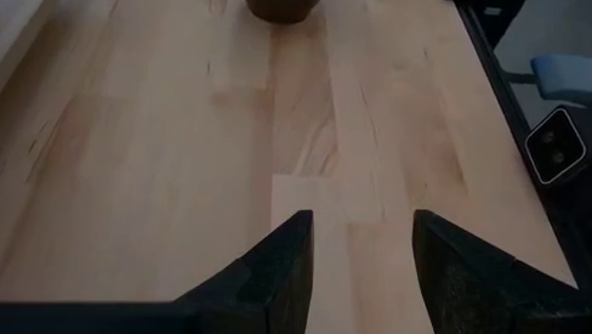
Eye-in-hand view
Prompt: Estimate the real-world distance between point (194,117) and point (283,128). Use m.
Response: Approximately 0.063 m.

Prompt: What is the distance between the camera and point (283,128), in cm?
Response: 29.1 cm.

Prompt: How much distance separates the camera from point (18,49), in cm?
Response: 25.2 cm from the camera.

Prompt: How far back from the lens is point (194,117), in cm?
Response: I'd estimate 28.7 cm.

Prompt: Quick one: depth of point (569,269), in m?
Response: I'd estimate 0.248 m.

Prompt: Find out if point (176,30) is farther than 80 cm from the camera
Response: No.

